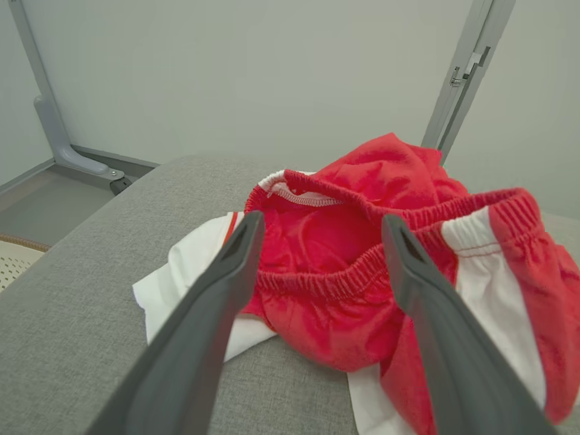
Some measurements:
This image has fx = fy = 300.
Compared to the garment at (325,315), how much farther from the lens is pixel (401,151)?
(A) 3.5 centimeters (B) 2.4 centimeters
A
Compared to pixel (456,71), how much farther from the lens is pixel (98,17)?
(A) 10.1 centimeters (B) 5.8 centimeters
A
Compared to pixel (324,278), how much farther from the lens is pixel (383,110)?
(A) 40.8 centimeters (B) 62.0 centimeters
A
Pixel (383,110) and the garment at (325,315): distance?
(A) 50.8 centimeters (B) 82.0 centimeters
A
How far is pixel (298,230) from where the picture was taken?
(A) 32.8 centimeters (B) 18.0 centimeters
B
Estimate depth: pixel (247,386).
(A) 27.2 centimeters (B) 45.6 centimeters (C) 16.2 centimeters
C
